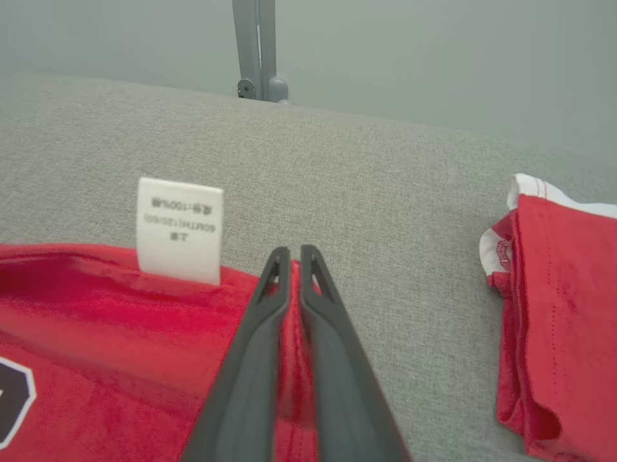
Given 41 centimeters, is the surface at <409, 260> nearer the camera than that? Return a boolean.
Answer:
True
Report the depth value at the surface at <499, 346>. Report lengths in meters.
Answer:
Approx. 0.178 meters.
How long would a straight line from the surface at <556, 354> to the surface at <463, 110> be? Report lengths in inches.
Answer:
Approx. 19.0 inches.
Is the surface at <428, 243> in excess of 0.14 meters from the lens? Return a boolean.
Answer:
True
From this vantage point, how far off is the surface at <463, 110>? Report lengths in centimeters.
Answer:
Approx. 53.6 centimeters.
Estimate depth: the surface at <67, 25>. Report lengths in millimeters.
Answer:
Approx. 529 millimeters.
